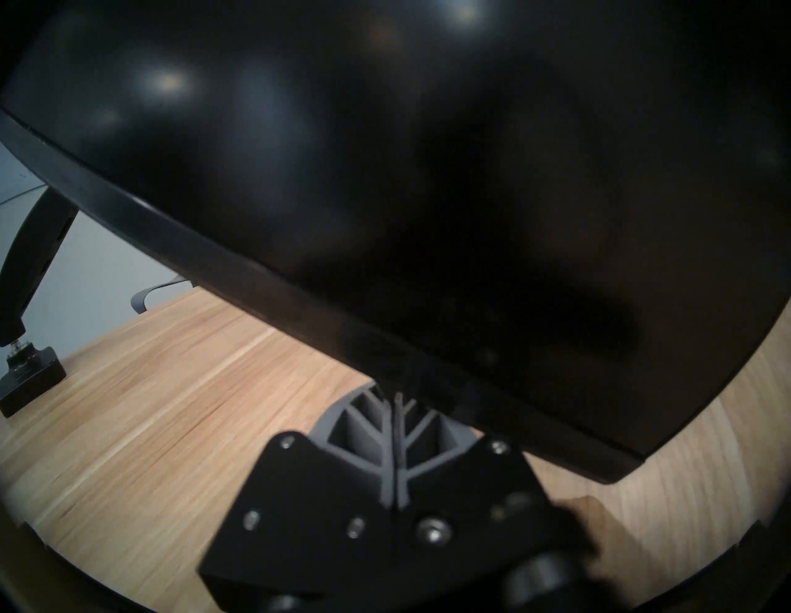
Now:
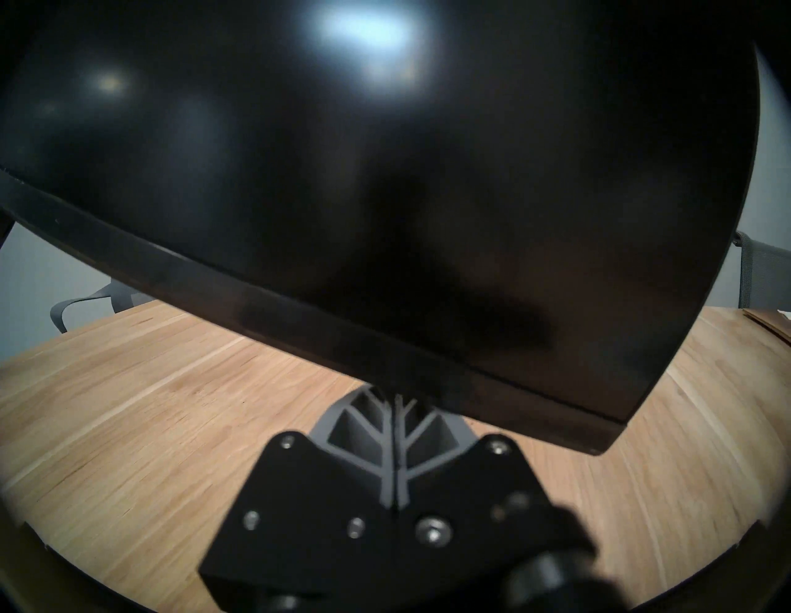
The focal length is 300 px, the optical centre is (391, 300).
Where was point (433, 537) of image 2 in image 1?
on the gripper
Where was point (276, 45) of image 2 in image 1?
out of view
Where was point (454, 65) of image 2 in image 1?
out of view
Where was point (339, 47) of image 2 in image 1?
out of view
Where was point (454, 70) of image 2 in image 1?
out of view
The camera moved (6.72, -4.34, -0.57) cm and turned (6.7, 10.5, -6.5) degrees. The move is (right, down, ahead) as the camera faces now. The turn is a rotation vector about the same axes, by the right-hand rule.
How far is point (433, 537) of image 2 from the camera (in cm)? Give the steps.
Same point in image 1: it moves with the camera, so can't triangulate
Depth ≈ 5.0 cm
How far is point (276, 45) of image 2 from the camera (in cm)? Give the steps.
Same point in image 1: out of view, so can't triangulate
Depth ≈ 6.2 cm
